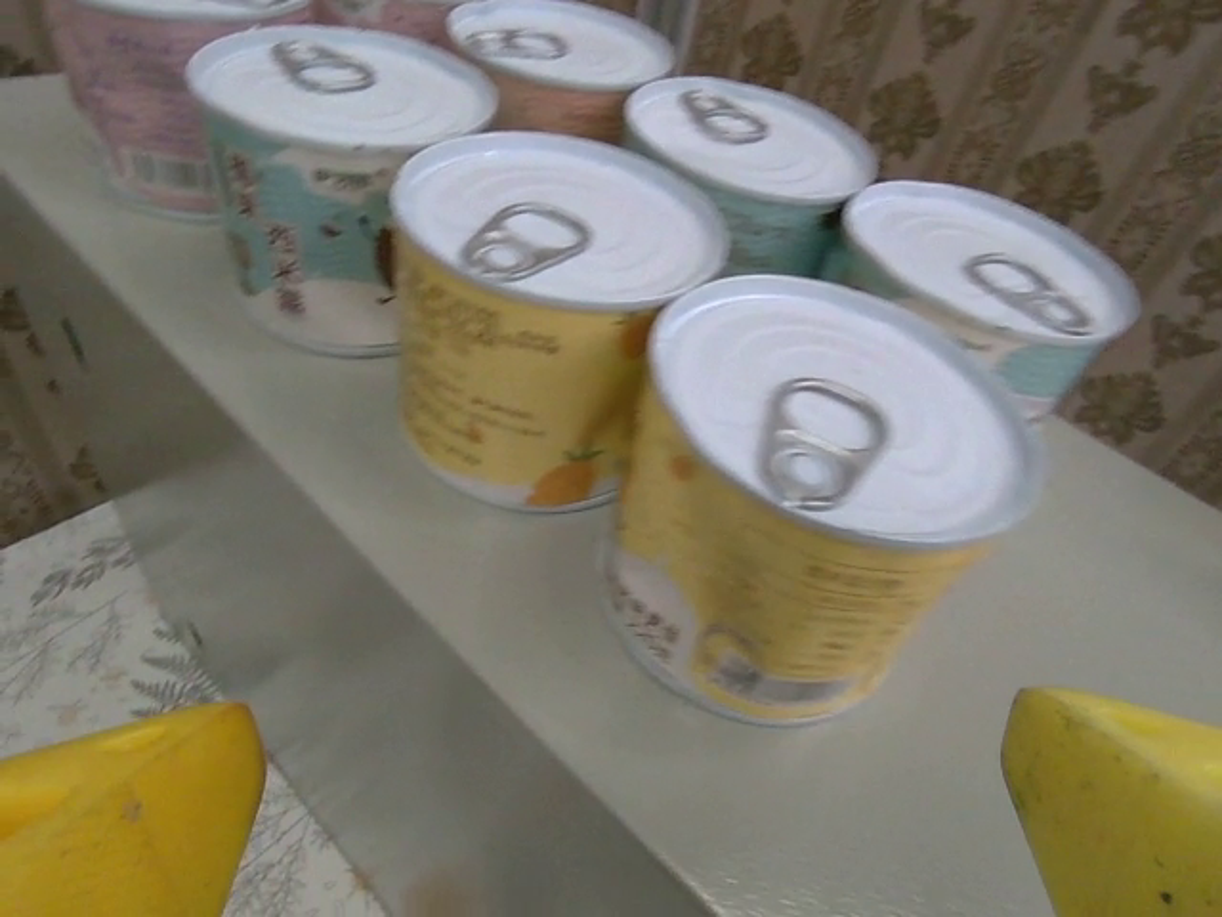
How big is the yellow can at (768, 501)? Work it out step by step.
True span ≈ 9.4 cm
Opposite edges: (636, 655), (923, 323)
Apparent span = √((923 - 636)² + (655 - 323)²) = 439 px
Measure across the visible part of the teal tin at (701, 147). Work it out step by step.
True span ≈ 6.9 cm
Opposite edges: (627, 103), (828, 224)
Apparent span = √((828 - 627)² + (224 - 103)²) = 235 px
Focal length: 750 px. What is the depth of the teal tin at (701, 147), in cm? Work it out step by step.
Distance = focal length · true span / apparent span = 750 · 6.9 / 235 = 22.0 cm
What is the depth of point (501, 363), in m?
0.153
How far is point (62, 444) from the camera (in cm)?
53.0
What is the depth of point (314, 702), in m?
0.279
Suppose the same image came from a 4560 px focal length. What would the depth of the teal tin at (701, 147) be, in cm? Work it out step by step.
Distance = focal length · true span / apparent span = 4560 · 6.9 / 235 = 133.9 cm
